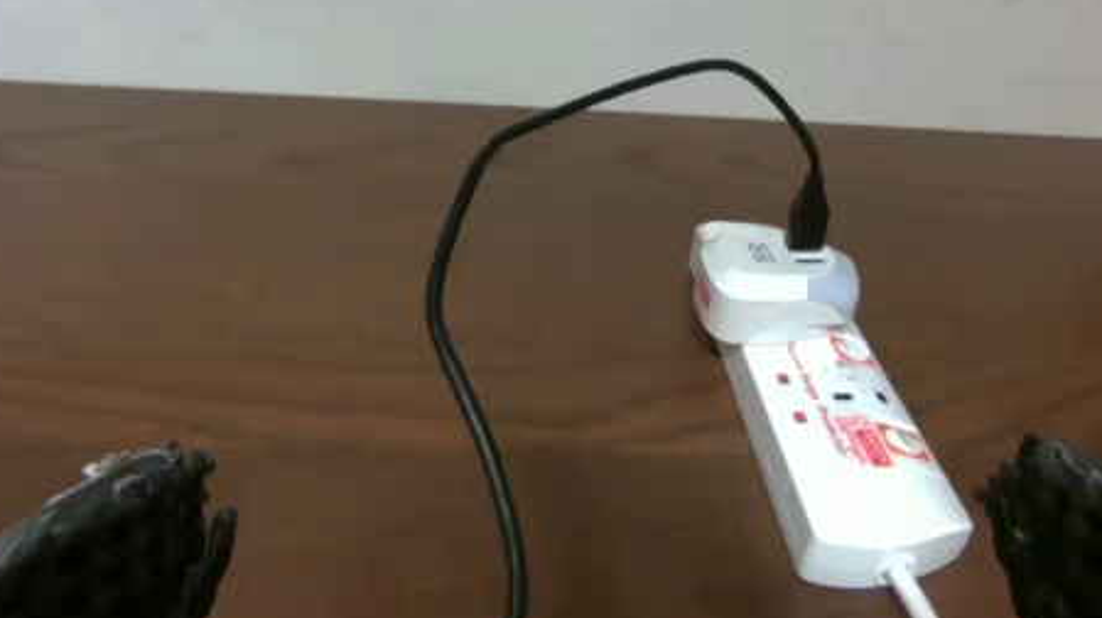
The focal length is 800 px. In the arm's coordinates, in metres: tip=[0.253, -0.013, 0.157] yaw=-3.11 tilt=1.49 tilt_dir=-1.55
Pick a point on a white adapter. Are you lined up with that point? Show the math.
White adapter: pixel (771, 273)
Spot straight below the gripper: below the picture
Offset right in the picture ≈ 0.087 m
Offset up in the picture ≈ 0.222 m
Picture right, in the arm's axes = (cos(yaw), sin(yaw)) = (cos(-3.11), sin(-3.11)) = (-1.000, -0.032)
Picture up, in the arm's axes = (-sin(yaw), cos(yaw)) = (0.032, -1.000)
Move = offset right · picture right + offset up · picture up = 0.087 · (-1.000, -0.032) + 0.222 · (0.032, -1.000) = (-0.080, -0.225) m
New position = tip + move = (0.253, -0.013) + (-0.080, -0.225) = (0.173, -0.238) m
Length of the move = √((-0.080)² + (-0.225)²) = 0.239 m
Lined up (within 0.02 m)? 0.239 ≥ 0.02, so no
